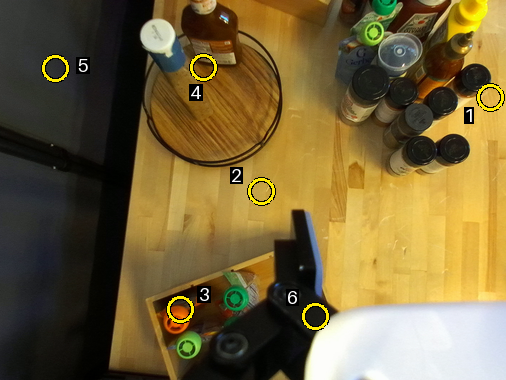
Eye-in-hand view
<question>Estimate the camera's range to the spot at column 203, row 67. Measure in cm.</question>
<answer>66.1</answer>
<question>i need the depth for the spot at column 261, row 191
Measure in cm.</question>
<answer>65.2</answer>
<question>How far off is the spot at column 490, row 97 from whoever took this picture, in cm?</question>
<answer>64.7</answer>
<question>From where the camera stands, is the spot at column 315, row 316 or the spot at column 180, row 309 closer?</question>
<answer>spot at column 315, row 316</answer>
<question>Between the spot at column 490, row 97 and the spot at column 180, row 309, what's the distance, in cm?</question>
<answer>62.9</answer>
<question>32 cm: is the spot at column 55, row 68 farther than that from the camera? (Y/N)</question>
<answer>Y</answer>
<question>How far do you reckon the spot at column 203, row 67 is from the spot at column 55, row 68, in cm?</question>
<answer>28.5</answer>
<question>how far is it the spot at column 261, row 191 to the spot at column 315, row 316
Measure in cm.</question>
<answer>55.7</answer>
